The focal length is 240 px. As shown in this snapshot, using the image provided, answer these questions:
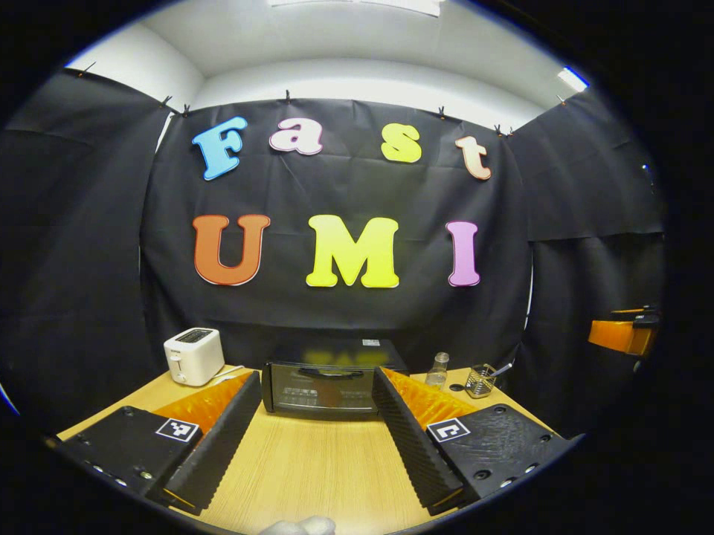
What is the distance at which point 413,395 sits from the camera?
0.107 meters

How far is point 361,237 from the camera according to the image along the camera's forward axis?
0.882 meters

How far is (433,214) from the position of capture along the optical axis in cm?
91.3

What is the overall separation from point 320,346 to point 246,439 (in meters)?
0.336

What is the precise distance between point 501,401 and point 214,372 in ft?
3.041

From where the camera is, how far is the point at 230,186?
0.808 meters

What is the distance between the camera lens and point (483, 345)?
91.5 cm

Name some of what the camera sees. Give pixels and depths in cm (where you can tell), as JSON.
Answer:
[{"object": "white toaster", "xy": [193, 355], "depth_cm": 50.0}, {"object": "wire holder", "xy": [480, 381]}, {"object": "black electric oven", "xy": [323, 383], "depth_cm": 48.1}, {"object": "wooden table", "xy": [309, 475]}]

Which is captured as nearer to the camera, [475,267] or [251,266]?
[251,266]

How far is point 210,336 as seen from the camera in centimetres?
62.4

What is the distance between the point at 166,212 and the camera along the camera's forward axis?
0.693 m

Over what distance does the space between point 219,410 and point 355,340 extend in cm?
59.6

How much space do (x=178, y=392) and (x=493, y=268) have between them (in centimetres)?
128.1

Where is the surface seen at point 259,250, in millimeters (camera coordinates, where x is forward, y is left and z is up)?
(816, 353, 75)

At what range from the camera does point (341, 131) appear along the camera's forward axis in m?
0.893

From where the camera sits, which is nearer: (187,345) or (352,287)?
(187,345)

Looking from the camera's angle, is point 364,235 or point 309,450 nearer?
point 309,450

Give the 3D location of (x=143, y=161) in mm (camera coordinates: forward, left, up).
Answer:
(593, 862, 532)
